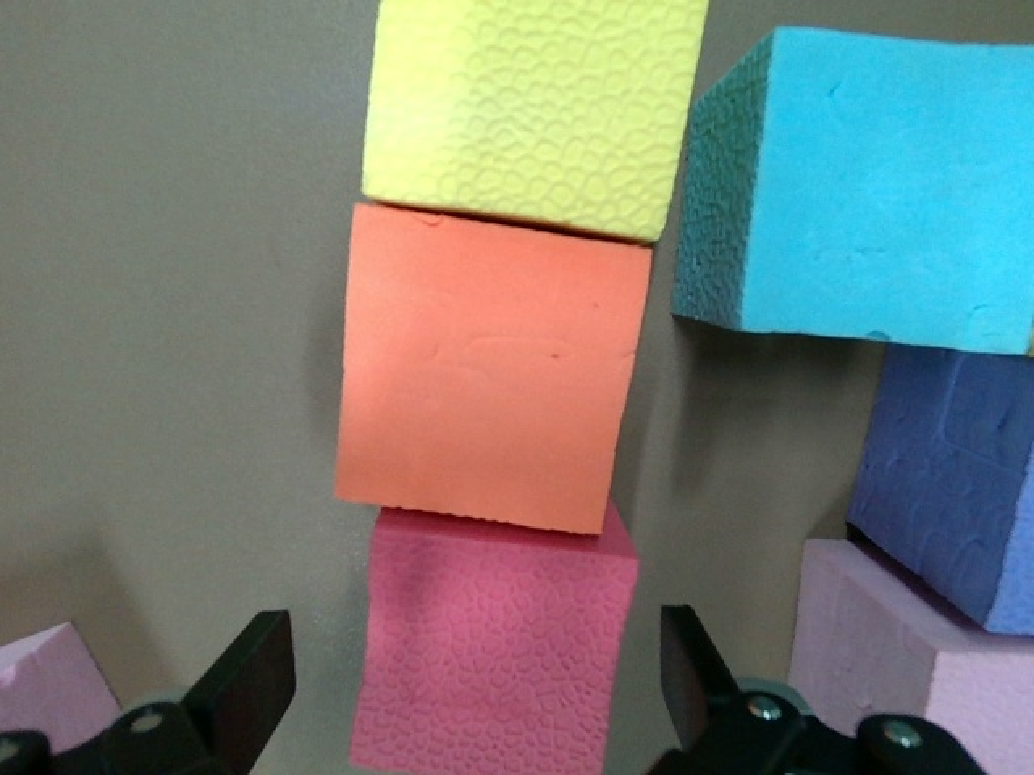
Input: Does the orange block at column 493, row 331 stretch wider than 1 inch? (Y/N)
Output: Y
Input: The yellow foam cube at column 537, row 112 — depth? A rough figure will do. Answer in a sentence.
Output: The distance from the camera to the yellow foam cube at column 537, row 112 is 4 inches.
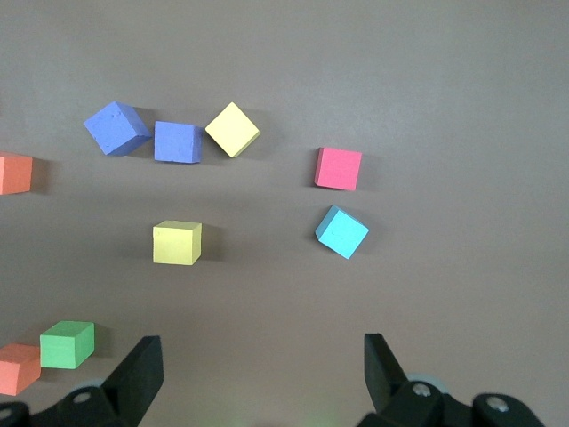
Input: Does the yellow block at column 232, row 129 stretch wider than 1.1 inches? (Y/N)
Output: Y
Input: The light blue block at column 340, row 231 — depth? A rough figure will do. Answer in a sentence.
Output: The distance from the camera to the light blue block at column 340, row 231 is 21 inches.
